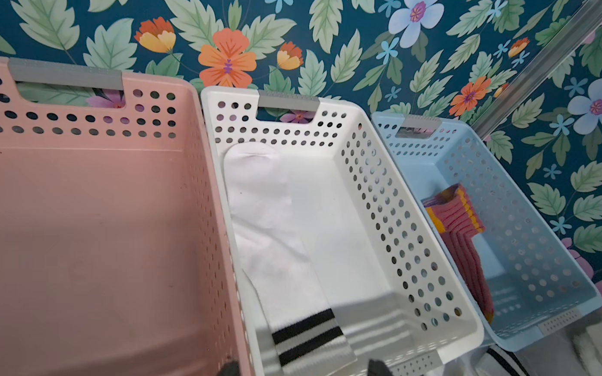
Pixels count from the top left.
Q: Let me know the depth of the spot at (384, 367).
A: It's about 8.4 centimeters away.
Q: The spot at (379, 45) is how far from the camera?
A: Maybe 43.5 centimeters.
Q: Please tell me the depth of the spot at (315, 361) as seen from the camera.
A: The spot at (315, 361) sits about 25.7 centimeters away.
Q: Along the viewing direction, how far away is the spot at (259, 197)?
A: Somewhere near 34.5 centimeters.
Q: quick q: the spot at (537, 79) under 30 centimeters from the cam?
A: no
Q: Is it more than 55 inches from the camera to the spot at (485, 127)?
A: no
